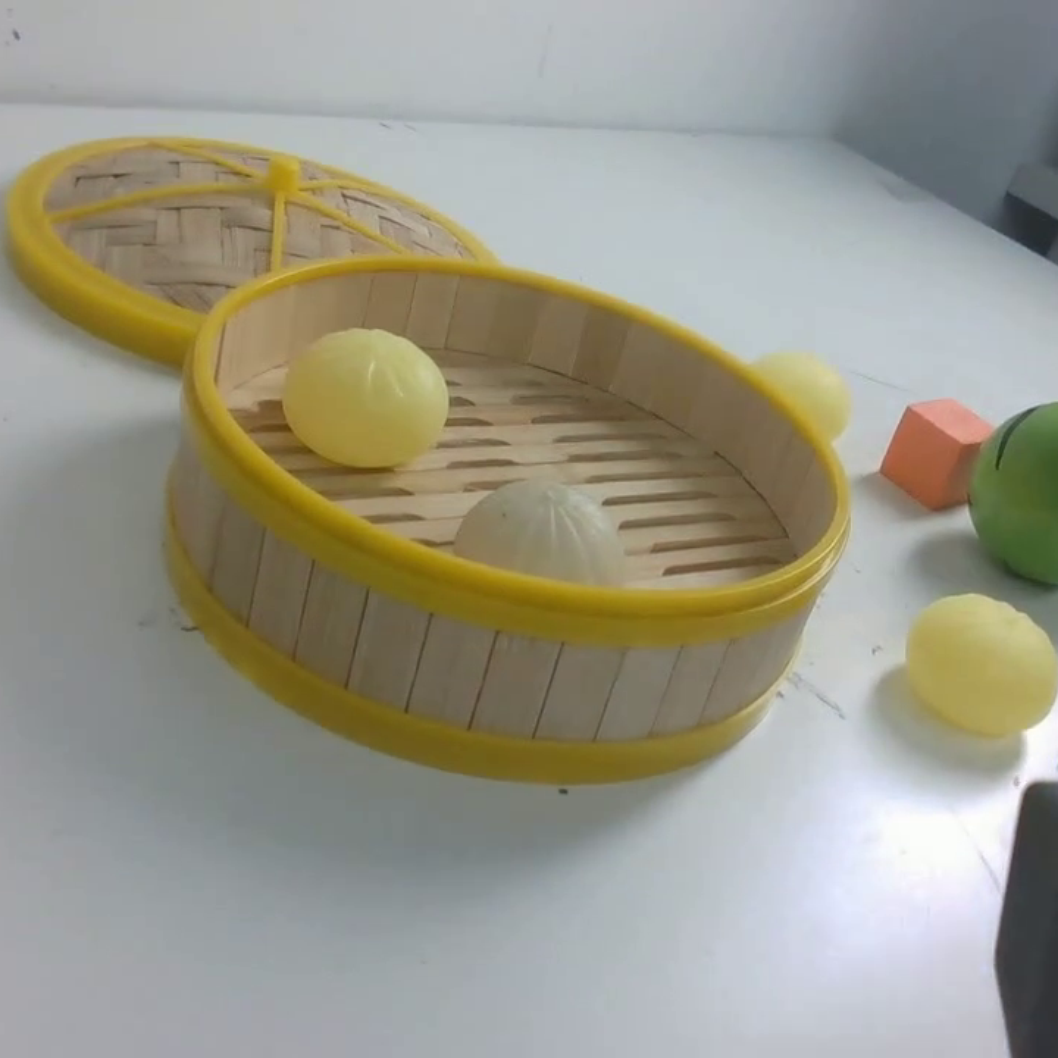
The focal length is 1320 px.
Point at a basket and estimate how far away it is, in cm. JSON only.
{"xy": [498, 673], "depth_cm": 36.4}
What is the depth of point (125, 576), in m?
0.412
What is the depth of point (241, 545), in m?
0.378
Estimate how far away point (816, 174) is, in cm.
103.8
